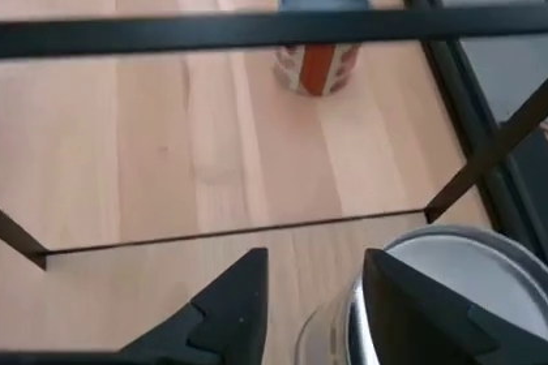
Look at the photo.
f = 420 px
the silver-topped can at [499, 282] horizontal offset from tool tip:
0.054 metres right
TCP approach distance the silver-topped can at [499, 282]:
0.011 metres
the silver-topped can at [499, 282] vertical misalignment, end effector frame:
0.009 metres down
